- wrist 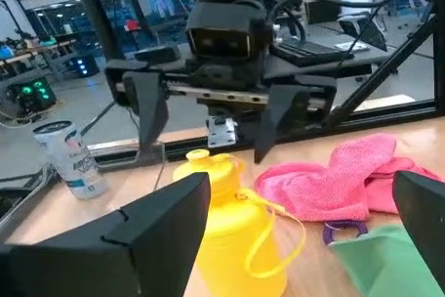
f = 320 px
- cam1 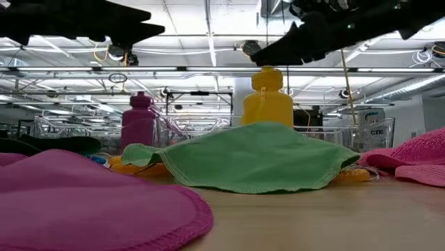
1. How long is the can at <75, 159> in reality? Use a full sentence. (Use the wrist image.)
The length of the can at <75, 159> is about 5.4 inches.
